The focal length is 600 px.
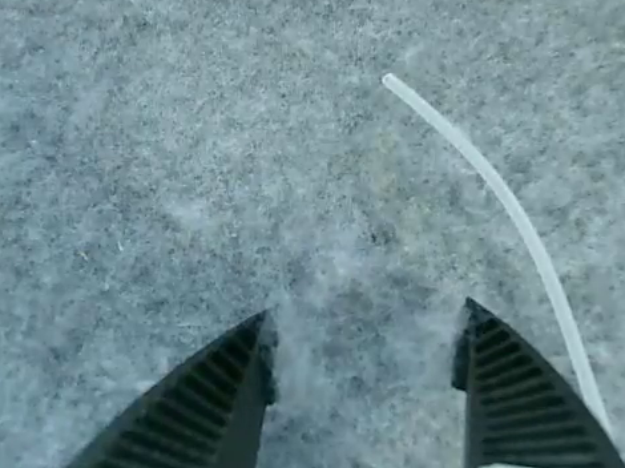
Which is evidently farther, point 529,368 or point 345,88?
point 345,88

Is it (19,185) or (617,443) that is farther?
(19,185)

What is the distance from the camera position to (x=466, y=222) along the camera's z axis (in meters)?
0.14

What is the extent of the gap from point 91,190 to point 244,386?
0.07 m

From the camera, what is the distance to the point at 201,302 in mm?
143

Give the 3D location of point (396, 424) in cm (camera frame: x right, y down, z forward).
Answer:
(1.8, 4.2, 13.1)

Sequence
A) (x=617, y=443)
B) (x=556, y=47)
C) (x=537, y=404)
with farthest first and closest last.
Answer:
(x=556, y=47), (x=617, y=443), (x=537, y=404)

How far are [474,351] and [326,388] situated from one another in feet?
0.12

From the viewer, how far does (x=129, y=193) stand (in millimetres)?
151

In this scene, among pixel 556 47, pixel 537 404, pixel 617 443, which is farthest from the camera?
pixel 556 47

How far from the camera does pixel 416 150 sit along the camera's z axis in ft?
0.48

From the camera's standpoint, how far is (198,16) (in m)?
0.16

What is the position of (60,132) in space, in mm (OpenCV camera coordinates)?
(-66, -27, 158)

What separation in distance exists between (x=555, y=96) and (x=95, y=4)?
123 millimetres

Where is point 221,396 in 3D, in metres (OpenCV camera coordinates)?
(-0.016, 0.028, 0.105)

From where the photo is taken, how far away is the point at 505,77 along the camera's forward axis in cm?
14.7

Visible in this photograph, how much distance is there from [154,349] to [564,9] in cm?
12.9

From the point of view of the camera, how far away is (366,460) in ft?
0.43

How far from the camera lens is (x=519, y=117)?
0.14m

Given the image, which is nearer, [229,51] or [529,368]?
[529,368]

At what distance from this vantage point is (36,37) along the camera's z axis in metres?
0.17

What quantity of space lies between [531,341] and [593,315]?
1.5 centimetres

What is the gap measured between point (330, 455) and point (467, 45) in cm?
10.3
